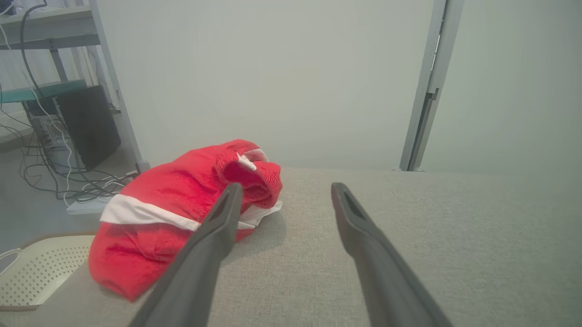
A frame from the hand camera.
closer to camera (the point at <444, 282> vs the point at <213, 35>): the point at <444, 282>
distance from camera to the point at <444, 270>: 9.0 inches
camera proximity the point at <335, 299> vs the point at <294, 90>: the point at <335, 299>
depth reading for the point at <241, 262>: 9.8 inches
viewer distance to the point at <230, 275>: 9.3 inches
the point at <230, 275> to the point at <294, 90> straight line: 21.5 inches
